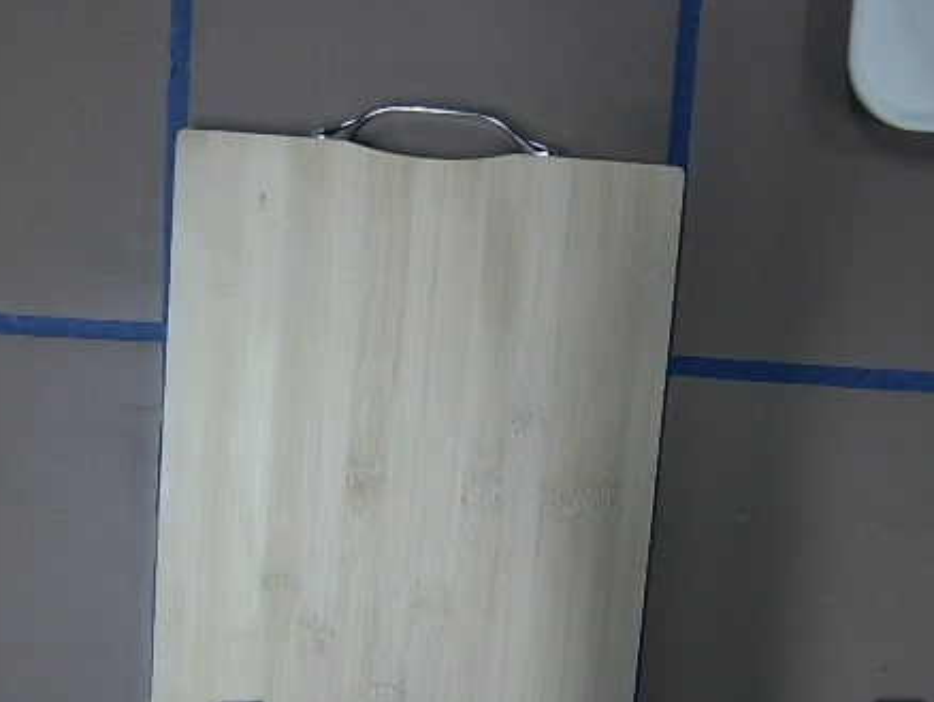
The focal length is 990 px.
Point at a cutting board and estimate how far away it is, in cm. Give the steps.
Location: (419, 348)
Edges: (162, 460), (651, 500)
Size in the image = sqrt((651 - 162)^2 + (500 - 460)^2) = 491 px
Actual size ≈ 24.3 cm
Depth = focal length * actual size / size in the image = 990 * 24.3 / 491 = 49.0 cm
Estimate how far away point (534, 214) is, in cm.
47.3
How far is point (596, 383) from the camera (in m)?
0.48
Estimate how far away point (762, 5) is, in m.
0.47
